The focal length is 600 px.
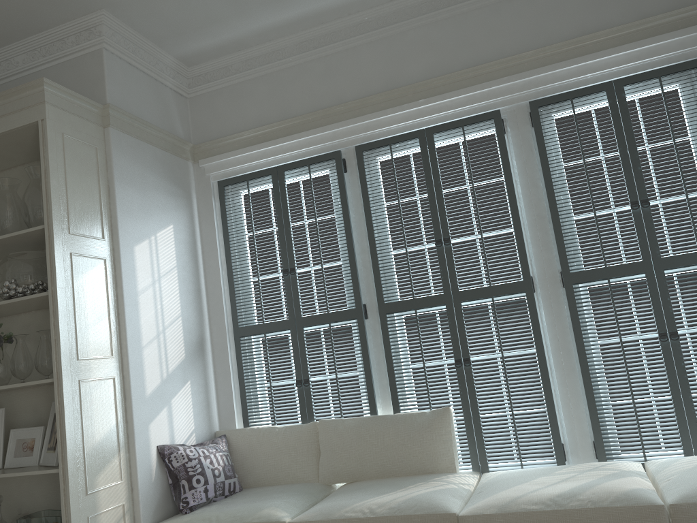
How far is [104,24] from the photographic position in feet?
11.0

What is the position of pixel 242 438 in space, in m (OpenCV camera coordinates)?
(-0.63, 1.05, 3.59)

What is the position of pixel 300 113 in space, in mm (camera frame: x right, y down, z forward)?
(-302, -933, 3804)

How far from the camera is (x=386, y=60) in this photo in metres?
3.64

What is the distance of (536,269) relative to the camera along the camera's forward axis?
3.26m

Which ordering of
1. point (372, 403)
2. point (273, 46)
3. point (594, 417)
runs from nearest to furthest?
point (594, 417), point (372, 403), point (273, 46)

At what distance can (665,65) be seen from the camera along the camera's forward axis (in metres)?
3.13

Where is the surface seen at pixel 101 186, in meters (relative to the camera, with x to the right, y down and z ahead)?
(-1.30, -0.39, 3.18)

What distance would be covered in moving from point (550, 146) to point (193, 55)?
7.53 ft

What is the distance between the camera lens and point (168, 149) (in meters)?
3.76

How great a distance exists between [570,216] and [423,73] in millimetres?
1196

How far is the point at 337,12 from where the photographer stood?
3633 millimetres

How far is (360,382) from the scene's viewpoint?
3468 millimetres

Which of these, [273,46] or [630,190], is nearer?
[630,190]

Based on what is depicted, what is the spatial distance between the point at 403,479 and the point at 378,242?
1.33 m

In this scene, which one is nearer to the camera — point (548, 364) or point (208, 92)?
point (548, 364)

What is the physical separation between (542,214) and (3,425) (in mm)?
3058

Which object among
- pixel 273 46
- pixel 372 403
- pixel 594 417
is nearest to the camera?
pixel 594 417

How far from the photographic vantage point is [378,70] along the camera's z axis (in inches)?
144

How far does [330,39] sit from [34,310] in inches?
92.1

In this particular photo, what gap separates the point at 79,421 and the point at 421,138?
231 cm

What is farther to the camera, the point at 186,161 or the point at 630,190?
the point at 186,161

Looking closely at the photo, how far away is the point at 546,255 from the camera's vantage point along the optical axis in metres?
3.25
